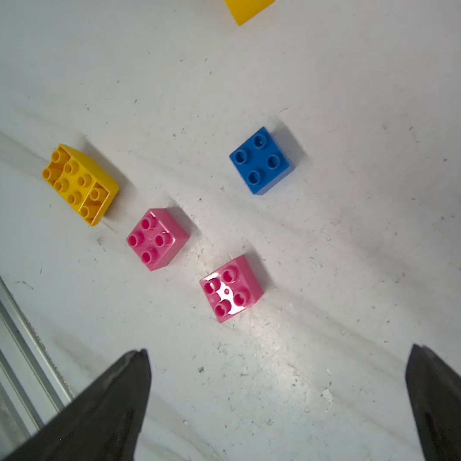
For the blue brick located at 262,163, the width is 31 millimeters.
